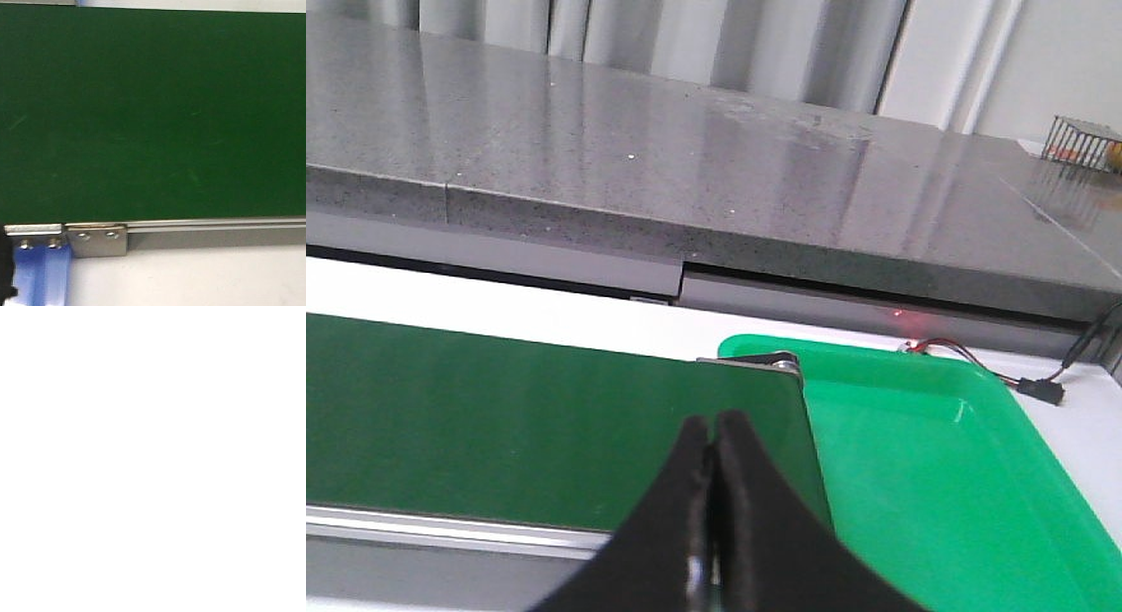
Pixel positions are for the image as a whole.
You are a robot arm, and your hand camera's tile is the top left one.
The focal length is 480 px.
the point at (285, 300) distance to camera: 32.9 centimetres.
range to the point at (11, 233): 26.8 centimetres.
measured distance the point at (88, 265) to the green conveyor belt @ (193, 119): 12.2 centimetres.
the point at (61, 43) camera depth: 32.1 centimetres.
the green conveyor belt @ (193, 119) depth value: 30.4 centimetres.
